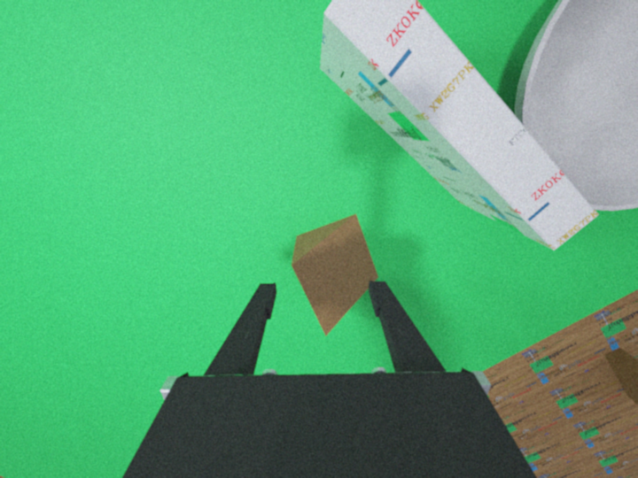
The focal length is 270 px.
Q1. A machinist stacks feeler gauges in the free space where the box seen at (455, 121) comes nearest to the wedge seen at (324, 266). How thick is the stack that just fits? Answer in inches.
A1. 2.3 inches.

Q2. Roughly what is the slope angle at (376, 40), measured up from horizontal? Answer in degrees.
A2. 0 degrees.

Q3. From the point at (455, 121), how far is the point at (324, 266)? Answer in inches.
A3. 4.8 inches.

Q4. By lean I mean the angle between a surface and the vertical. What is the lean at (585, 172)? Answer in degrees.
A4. 49 degrees.

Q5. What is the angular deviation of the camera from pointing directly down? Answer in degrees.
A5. 22 degrees.

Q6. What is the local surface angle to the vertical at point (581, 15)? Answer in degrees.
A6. 58 degrees.

